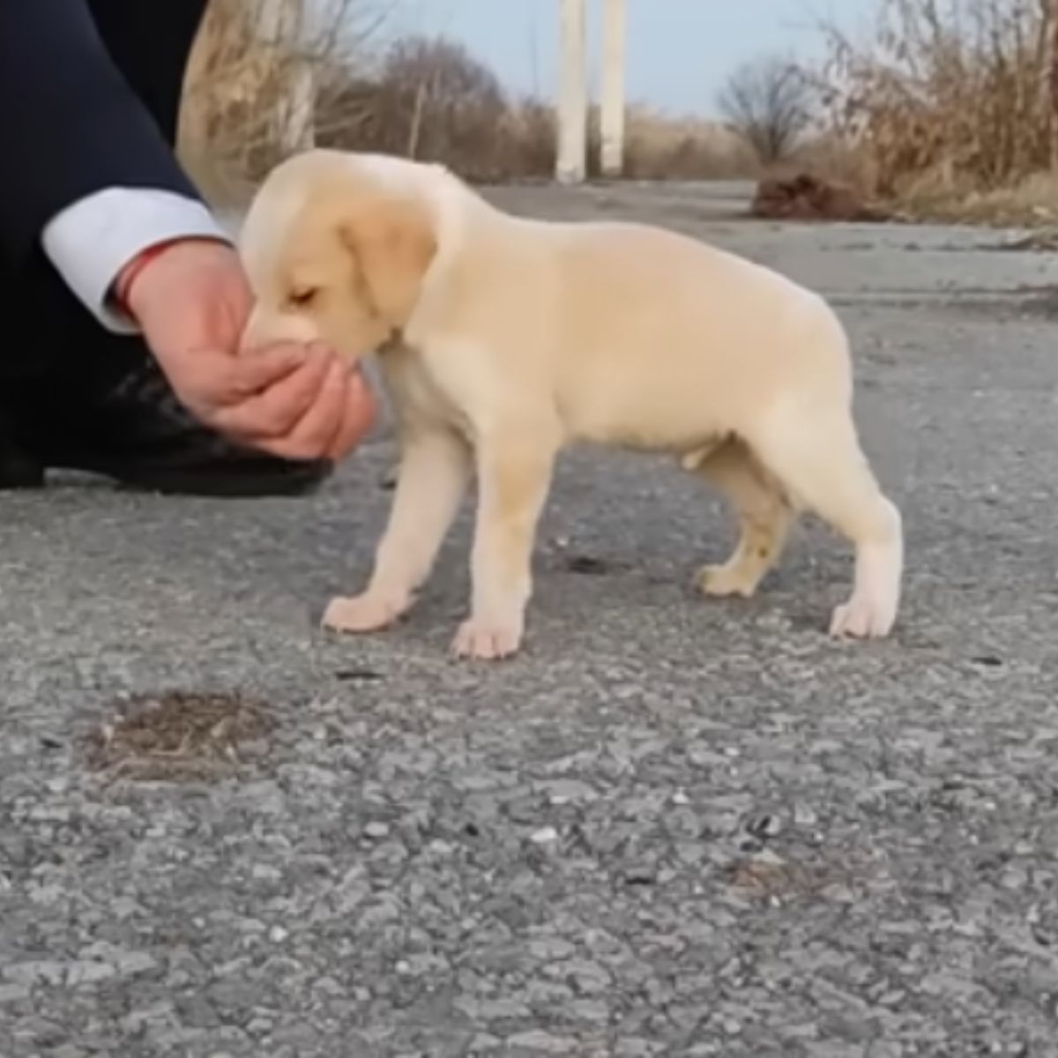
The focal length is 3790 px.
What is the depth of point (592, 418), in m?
2.213
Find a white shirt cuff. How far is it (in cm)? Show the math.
Location: (117, 240)
Opposite edges: (58, 271), (194, 200)
Size in the image = √((194 − 58)² + (271 − 200)²) = 153 px
Physical size ≈ 8.0 cm
Depth = focal length × physical size / size in the image = 3790 × 8.0 / 153 = 198.2 cm
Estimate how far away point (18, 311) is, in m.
2.558
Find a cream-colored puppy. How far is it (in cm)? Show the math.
Location: (564, 377)
Opposite edges: (242, 245), (897, 515)
Size in the image = √((897 − 242)² + (515 − 245)²) = 708 px
Physical size ≈ 41.3 cm
Depth = focal length × physical size / size in the image = 3790 × 41.3 / 708 = 221.1 cm
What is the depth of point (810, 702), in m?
2.015
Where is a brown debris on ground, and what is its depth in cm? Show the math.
Location: (180, 736)
Opposite edges: (86, 749), (273, 726)
Size in the image = √((273 − 86)² + (749 − 726)²) = 188 px
Physical size ≈ 9.5 cm
Depth = focal length × physical size / size in the image = 3790 × 9.5 / 188 = 191.5 cm
